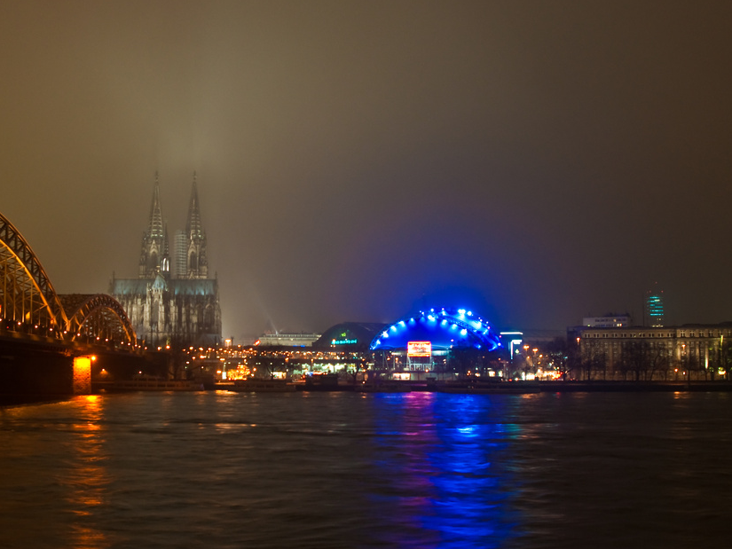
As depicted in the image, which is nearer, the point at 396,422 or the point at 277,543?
the point at 277,543

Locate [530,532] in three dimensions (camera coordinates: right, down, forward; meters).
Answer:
(3.73, 5.91, 26.05)

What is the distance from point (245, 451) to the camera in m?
49.7

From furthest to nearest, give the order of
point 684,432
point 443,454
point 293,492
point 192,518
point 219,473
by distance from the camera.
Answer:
point 684,432
point 443,454
point 219,473
point 293,492
point 192,518

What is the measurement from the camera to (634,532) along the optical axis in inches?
1029

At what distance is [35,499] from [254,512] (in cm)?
634

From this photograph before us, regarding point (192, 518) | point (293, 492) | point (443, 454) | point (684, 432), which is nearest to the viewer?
point (192, 518)

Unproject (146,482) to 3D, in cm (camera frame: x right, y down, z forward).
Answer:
(-706, 673, 3581)

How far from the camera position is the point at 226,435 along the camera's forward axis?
60.3 metres

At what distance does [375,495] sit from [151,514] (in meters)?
7.54

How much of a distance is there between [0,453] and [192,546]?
970 inches

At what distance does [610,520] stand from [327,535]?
24.9ft

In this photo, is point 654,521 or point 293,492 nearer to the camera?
point 654,521

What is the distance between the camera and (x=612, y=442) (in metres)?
57.1

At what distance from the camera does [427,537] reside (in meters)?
24.7

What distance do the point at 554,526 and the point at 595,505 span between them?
461 centimetres

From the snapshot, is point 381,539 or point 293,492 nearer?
point 381,539

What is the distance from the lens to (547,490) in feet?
116

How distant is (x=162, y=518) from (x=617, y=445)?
105ft

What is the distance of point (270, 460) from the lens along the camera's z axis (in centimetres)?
4523

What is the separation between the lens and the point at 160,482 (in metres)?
36.2

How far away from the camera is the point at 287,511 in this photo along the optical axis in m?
29.3

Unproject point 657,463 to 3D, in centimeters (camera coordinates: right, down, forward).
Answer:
(1132, 738, 4478)
